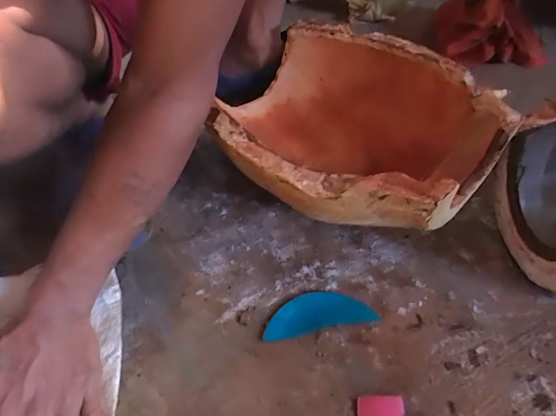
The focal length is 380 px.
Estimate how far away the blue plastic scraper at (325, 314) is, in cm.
40.7
